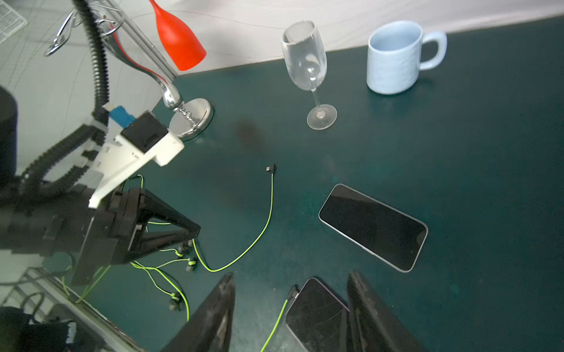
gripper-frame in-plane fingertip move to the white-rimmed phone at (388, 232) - Right: 14.8 cm; down: 11.5 cm.
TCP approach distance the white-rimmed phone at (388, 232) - 16.2 cm.
